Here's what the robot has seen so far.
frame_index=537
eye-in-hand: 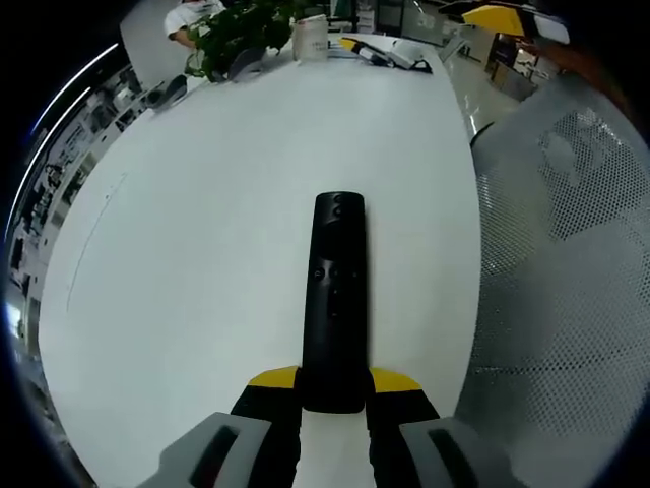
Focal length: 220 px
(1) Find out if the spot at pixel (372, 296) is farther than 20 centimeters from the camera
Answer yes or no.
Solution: no
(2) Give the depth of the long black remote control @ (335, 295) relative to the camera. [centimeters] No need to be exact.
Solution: 12
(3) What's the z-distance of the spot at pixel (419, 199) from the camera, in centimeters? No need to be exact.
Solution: 17
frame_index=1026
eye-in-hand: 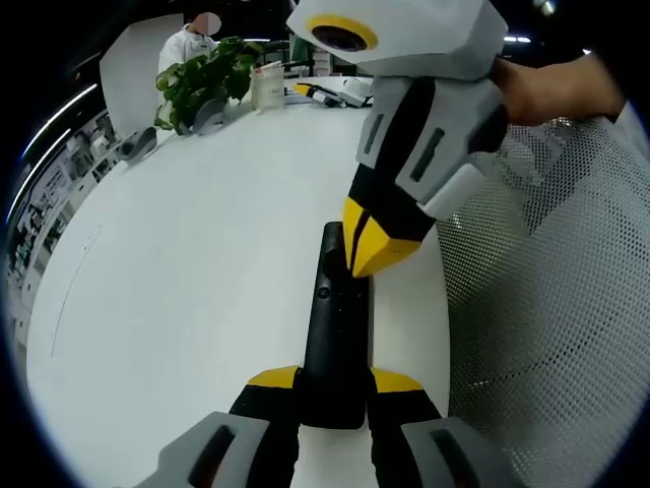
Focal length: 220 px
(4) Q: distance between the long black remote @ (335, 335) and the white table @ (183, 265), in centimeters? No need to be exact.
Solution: 16
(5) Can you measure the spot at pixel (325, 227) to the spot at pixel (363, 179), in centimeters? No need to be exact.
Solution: 7
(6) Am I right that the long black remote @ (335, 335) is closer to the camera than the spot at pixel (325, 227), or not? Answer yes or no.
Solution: yes
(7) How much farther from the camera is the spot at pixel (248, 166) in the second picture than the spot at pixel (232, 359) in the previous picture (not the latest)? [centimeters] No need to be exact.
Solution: 14
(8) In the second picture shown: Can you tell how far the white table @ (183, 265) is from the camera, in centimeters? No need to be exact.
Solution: 17
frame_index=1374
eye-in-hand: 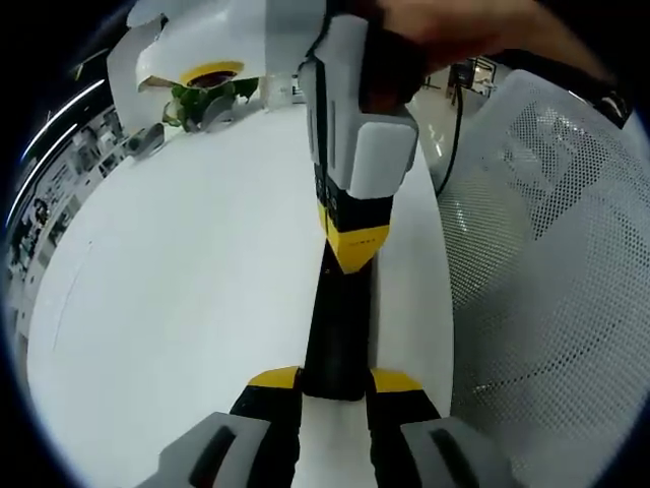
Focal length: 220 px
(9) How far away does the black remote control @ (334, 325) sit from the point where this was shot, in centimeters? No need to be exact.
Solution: 13
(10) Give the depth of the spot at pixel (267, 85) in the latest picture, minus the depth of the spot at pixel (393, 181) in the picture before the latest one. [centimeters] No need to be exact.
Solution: 30
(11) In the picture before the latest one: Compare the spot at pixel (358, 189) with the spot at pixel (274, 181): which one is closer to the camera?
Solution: spot at pixel (358, 189)
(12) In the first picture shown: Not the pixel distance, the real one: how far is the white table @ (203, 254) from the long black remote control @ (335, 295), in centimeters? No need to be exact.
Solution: 12
